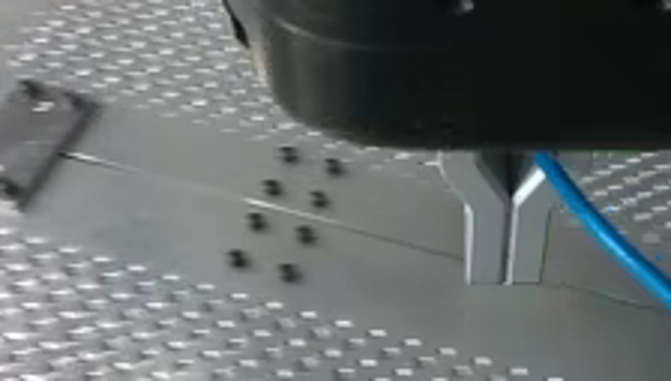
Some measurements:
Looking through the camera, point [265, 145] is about 59.8 cm away.
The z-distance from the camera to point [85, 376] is 48.0 cm.
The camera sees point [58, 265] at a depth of 52.7 cm.
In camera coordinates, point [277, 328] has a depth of 50.5 cm.
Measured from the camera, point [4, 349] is 48.9 cm away.
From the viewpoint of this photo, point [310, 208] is 56.2 cm away.
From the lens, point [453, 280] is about 52.7 cm away.
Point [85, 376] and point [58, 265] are 7.6 cm apart.
